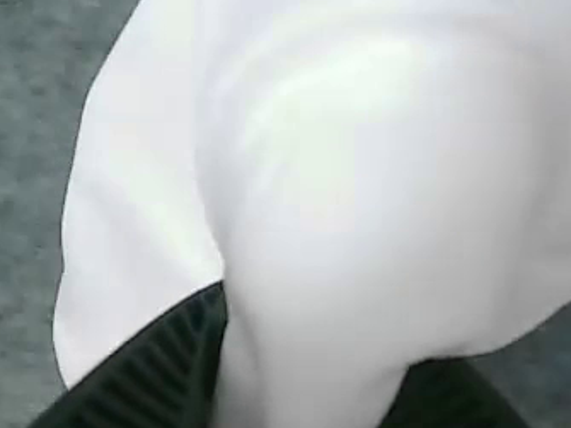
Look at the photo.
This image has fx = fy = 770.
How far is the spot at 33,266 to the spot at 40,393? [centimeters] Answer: 3.7 cm
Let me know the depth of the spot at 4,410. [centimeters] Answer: 23.5 cm
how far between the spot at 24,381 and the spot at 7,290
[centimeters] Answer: 2.7 cm
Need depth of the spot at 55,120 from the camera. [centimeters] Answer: 23.4 cm
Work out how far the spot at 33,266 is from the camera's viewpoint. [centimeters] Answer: 23.3 cm
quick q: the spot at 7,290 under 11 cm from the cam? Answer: No
